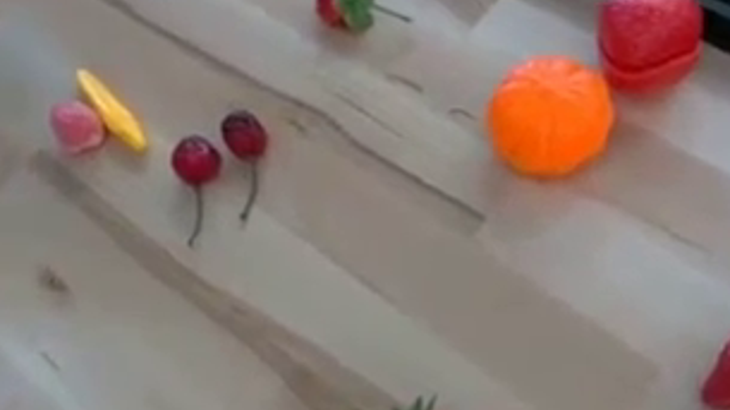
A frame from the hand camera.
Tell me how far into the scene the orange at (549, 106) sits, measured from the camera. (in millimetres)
about 320mm
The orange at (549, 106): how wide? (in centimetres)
about 5cm
